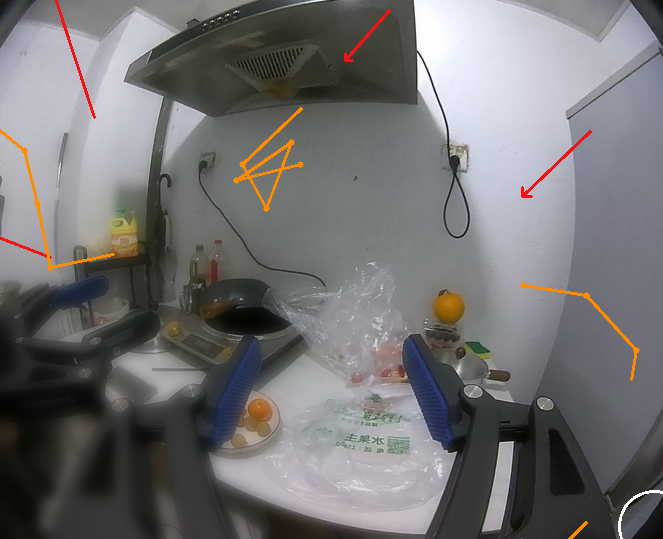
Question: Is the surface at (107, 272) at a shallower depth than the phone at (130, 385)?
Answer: No.

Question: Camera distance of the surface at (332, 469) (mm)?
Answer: 332

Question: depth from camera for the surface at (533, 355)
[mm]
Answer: 739

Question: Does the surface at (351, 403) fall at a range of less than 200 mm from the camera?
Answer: No.

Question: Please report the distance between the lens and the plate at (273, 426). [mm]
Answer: 406

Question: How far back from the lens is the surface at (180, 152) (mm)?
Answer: 1063

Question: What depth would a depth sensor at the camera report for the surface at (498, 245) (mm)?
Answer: 746

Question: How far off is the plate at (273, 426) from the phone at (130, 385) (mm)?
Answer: 343

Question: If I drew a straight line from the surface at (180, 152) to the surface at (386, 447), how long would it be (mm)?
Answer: 1400

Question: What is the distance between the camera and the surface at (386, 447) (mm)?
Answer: 390

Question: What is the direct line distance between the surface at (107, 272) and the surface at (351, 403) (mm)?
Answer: 1279

